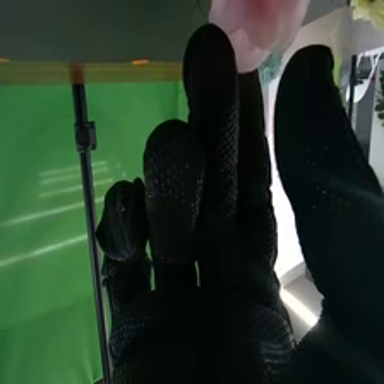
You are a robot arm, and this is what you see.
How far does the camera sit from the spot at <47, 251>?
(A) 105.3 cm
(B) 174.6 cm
(A) 105.3 cm

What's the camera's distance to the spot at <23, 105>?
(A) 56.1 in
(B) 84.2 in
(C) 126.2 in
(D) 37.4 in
(D) 37.4 in

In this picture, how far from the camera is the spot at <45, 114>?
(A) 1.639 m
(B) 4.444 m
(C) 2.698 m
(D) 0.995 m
(D) 0.995 m

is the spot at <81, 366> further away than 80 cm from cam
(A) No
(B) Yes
(B) Yes

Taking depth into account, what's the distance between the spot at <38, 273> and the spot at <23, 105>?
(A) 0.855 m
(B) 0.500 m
(B) 0.500 m

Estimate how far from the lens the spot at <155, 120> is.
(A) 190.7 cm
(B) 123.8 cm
(B) 123.8 cm

